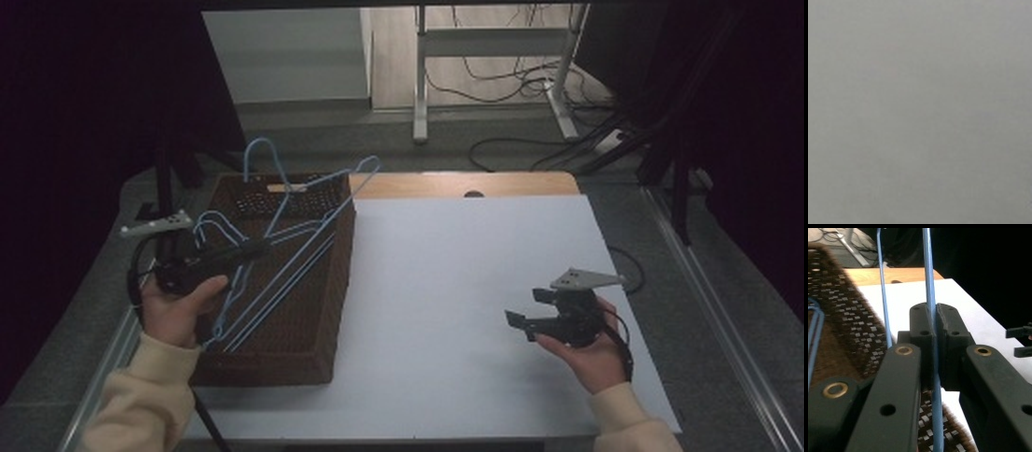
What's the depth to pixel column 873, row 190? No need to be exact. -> About 18 centimetres.
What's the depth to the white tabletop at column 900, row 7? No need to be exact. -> About 26 centimetres.
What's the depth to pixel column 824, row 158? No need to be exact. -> About 19 centimetres.
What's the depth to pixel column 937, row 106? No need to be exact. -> About 21 centimetres.
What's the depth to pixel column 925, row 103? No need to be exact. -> About 21 centimetres.
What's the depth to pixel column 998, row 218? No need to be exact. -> About 17 centimetres.
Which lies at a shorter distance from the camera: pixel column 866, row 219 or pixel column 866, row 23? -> Pixel column 866, row 219.
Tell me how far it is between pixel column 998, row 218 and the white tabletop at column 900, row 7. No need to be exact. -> About 16 centimetres.
